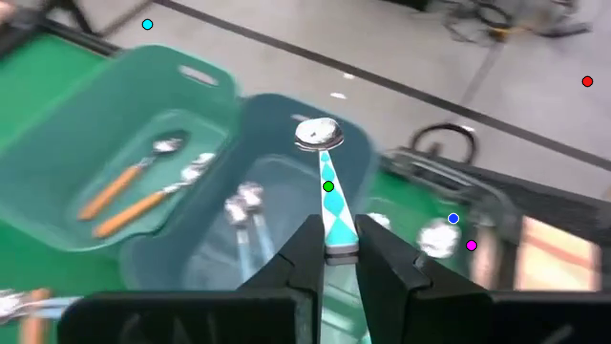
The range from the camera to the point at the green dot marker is 126 mm.
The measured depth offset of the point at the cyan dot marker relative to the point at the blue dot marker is 1475 mm.
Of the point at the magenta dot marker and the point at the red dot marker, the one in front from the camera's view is the point at the magenta dot marker.
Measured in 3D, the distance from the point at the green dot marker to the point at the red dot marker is 2508 mm.
